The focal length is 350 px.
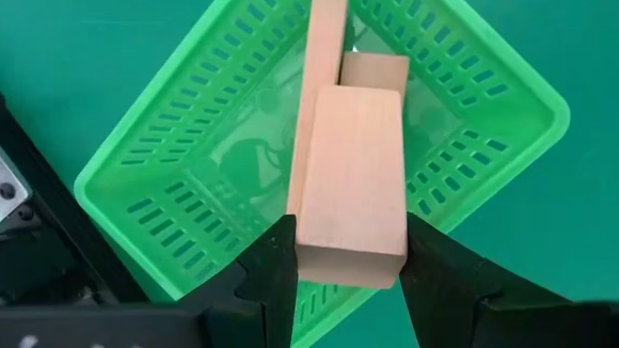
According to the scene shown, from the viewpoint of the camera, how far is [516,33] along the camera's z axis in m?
0.154

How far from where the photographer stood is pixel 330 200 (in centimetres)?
9.9

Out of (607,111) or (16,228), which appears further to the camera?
(16,228)

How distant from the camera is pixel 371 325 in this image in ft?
0.658

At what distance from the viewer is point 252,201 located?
197 mm

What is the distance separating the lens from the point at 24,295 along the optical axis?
16.2cm

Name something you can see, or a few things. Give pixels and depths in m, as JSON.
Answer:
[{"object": "green slotted plastic bin", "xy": [502, 93], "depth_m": 0.124}, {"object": "pale wooden rectangular block", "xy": [352, 189], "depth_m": 0.100}]

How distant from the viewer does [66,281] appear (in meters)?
0.192

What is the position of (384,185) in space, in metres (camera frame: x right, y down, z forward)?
(0.022, 0.003, 0.100)

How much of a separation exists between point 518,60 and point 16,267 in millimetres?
221

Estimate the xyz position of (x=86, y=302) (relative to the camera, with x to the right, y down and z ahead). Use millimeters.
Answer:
(-130, 75, 201)

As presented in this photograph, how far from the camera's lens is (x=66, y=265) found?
0.183 m

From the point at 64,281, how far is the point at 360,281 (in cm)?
17.5

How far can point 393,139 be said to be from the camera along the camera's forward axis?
11.0 cm

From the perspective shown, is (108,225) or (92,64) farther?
(92,64)

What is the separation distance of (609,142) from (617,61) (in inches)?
1.46

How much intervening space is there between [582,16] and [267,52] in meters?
0.143

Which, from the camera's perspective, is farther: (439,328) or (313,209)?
(313,209)
